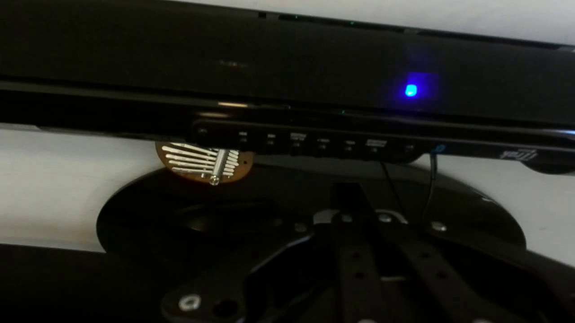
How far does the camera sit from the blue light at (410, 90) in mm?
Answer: ~161 mm
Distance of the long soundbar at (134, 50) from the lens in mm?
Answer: ~152 mm
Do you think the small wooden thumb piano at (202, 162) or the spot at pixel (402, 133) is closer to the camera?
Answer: The spot at pixel (402, 133)
